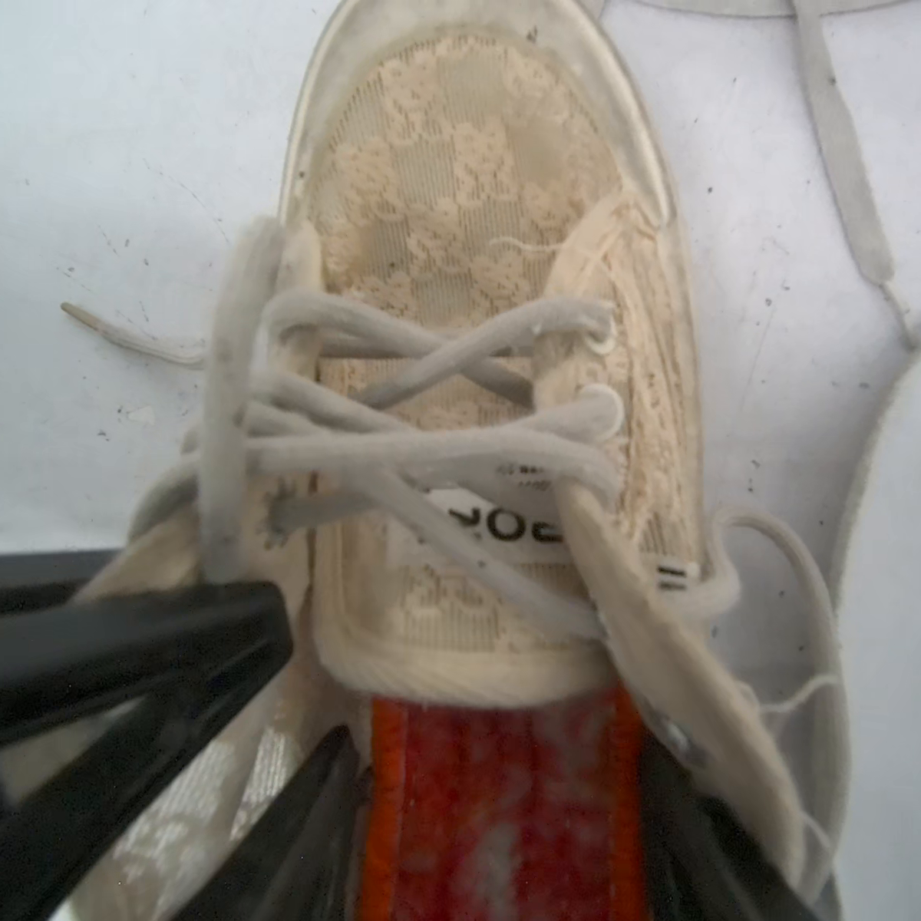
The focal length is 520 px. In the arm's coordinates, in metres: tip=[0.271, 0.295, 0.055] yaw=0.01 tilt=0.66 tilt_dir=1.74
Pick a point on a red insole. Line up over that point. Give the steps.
Red insole: at (500, 815)
Going straight down, the gripper lands at: (503, 753)
Gap right in the picture: about 0.000 m
Gap up in the picture: about -0.010 m
Picture right, in the arm's axes = (cos(yaw), sin(yaw)) = (cos(0.01), sin(0.01)) = (1.000, 0.010)
Picture up, in the arm's axes = (-sin(yaw), cos(yaw)) = (-0.010, 1.000)
Move = gap right * picture right + gap up * picture up = 0.000 * (1.000, 0.010) + (-0.010) * (-0.010, 1.000) = (0.000, -0.010) m
Target = tip + move = (0.271, 0.295) + (0.000, -0.010) = (0.271, 0.285) m
Distance to move = sqrt(0.000^2 + (-0.010)^2) = 0.010 m
Lined up before the move (within 0.02 m)? 0.010 < 0.02, so yes
